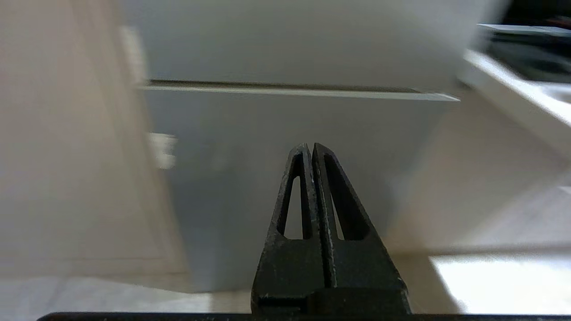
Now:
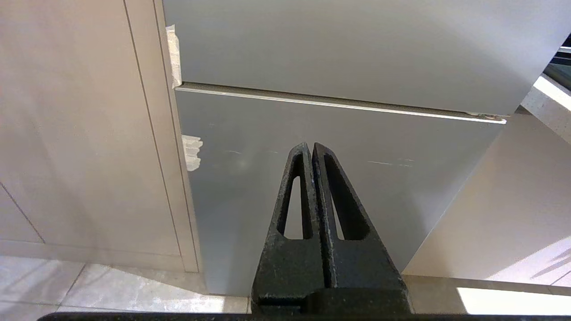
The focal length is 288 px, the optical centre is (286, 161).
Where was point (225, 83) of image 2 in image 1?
[191, 79]
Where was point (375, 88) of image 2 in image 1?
[334, 75]
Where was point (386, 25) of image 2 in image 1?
[337, 15]
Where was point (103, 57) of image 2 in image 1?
[65, 62]
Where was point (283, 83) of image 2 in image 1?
[248, 75]
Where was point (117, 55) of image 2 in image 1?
[80, 59]
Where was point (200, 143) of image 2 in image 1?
[175, 140]
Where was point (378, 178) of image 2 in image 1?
[346, 160]
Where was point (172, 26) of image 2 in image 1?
[135, 27]
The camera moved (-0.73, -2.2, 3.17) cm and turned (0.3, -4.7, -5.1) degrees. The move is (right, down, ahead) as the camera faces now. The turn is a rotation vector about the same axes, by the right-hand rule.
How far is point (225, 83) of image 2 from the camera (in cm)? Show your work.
Match in image 1: (191, 79)
Lens distortion: small
Without the rotation = (191, 79) rotated by (-0.3, 4.7, 5.1) degrees = (224, 76)
Parallax in y = 76 - 83 = -7 px, too small to triangulate
Depth ≈ 50.4 cm
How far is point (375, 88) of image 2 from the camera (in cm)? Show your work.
Match in image 1: (334, 75)
Lens distortion: small
Without the rotation = (334, 75) rotated by (-0.3, 4.7, 5.1) degrees = (366, 81)
Parallax in x = 366 - 375 = -9 px, too small to triangulate
Depth ≈ 52.3 cm
